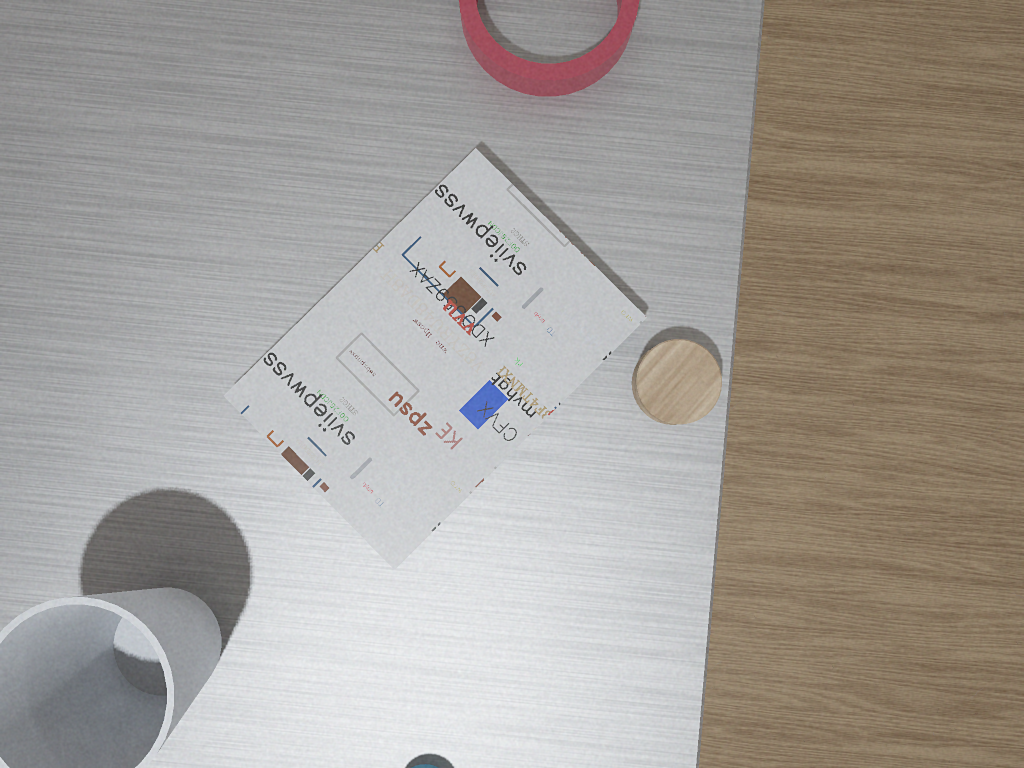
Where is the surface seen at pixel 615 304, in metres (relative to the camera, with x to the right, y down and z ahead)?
(0.053, -0.041, 0.500)

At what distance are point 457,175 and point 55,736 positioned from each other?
1.062 feet

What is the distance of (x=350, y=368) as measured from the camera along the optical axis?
49.8cm

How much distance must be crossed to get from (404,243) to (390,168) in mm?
49

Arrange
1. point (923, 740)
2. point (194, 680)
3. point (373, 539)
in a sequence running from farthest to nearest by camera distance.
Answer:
point (923, 740) > point (373, 539) > point (194, 680)

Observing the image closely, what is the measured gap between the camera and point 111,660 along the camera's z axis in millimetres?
501

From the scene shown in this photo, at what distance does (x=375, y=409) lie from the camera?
0.497 m

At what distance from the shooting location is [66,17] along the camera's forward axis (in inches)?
20.75

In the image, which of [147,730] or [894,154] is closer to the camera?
[147,730]

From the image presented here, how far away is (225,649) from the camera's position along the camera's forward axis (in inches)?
20.02

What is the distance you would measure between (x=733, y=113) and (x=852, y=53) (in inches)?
30.67

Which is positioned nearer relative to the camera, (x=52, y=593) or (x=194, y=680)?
(x=194, y=680)

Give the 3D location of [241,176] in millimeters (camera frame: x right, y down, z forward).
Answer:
(-145, -111, 522)

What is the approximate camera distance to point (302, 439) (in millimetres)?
496

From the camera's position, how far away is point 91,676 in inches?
18.90

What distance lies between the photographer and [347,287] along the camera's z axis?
500 millimetres

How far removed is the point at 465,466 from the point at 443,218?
0.128 metres
